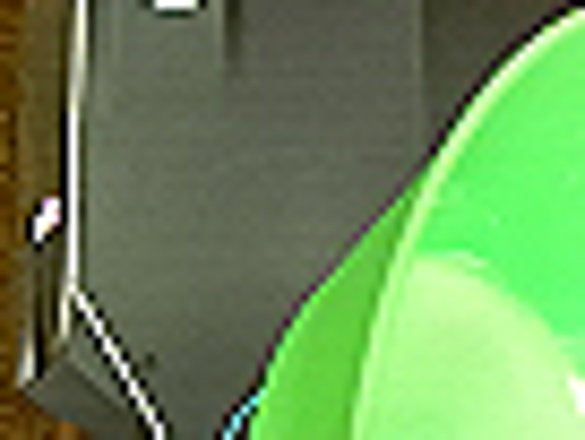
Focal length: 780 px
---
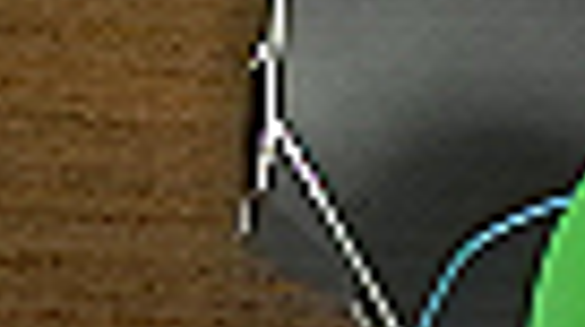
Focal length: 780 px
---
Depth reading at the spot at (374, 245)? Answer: Approximately 407 millimetres.
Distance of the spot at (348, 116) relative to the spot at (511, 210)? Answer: The distance is about 100 millimetres.
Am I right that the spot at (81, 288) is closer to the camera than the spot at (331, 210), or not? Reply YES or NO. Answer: NO
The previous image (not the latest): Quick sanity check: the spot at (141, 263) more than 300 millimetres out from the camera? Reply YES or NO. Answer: YES
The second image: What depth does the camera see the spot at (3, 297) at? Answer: About 716 millimetres.
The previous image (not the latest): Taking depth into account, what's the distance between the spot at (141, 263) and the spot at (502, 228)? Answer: About 275 millimetres apart.
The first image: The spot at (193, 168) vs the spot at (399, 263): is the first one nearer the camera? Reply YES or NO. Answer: NO
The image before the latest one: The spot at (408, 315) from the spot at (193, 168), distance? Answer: Around 283 millimetres, point to point.
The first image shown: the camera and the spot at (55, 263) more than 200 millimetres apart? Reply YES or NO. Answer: YES
